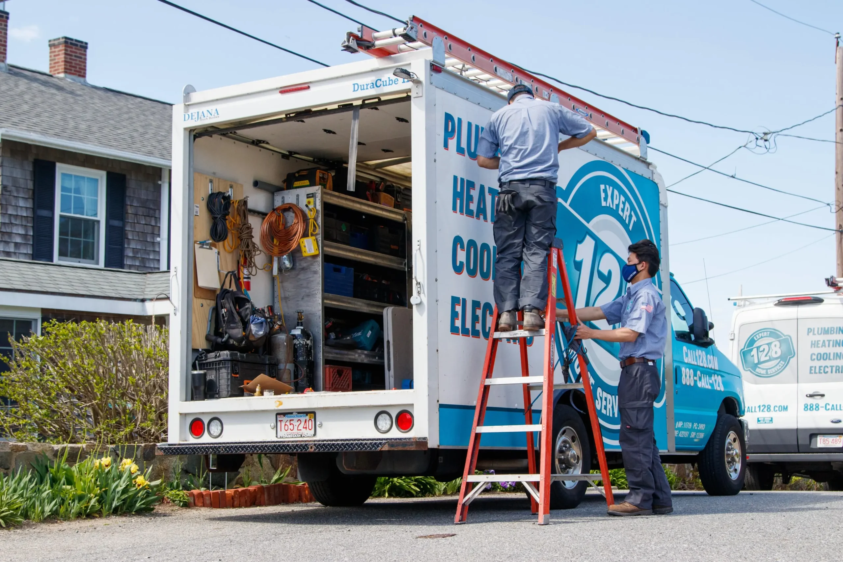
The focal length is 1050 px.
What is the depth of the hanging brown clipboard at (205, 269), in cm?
775.8
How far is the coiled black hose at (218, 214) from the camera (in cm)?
786.7
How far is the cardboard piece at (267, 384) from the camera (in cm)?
736.3
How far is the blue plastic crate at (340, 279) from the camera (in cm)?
885.2
